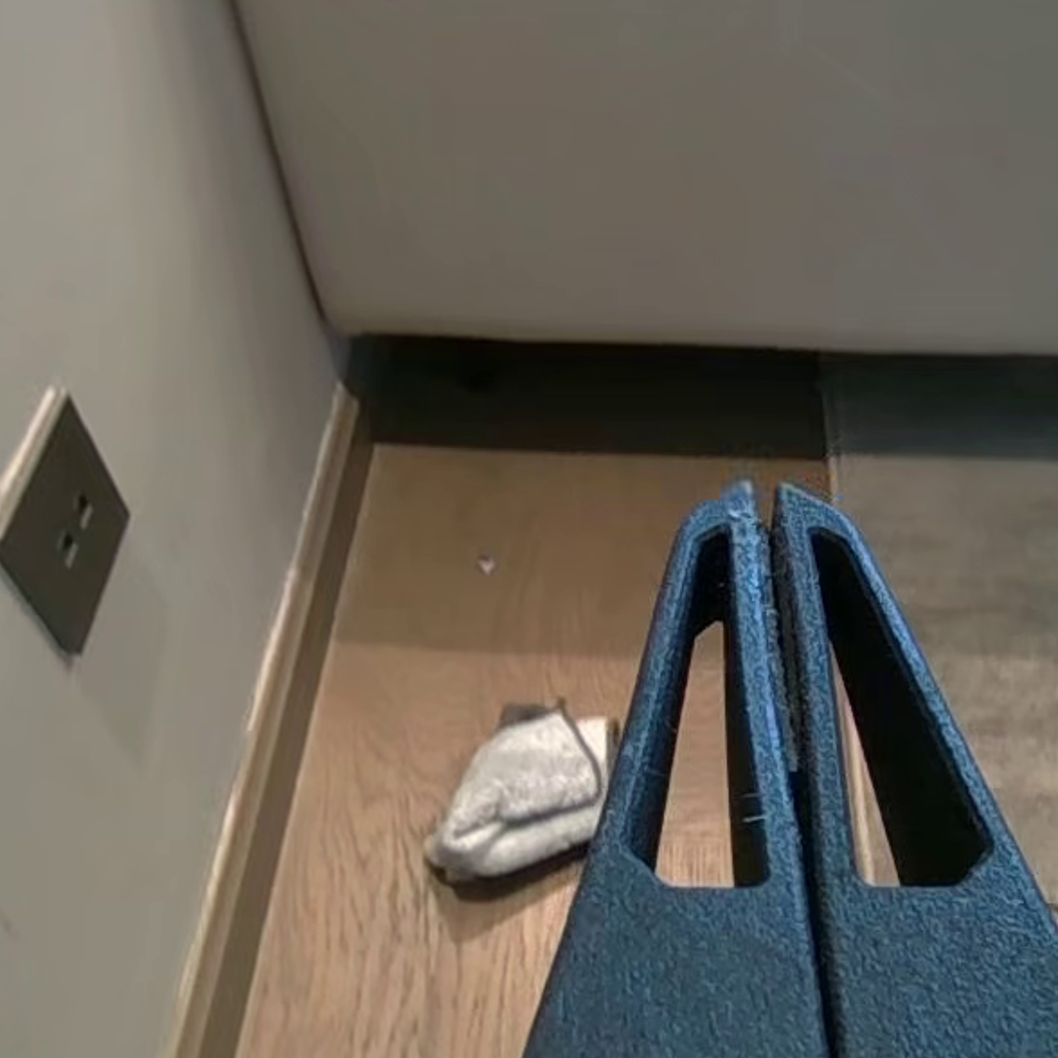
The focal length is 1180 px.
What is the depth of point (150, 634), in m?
0.612
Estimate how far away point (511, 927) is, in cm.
78.4
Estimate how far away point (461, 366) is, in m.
1.085
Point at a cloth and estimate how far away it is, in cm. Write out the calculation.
Position in the image: (520, 794)
Endpoints: (490, 878), (571, 717)
Span in pixels = √((571 − 490)² + (878 − 717)²) = 180 px
True span ≈ 11.9 cm
Depth = focal length × true span ÷ span in pixels = 1180 × 11.9 ÷ 180 = 78.0 cm
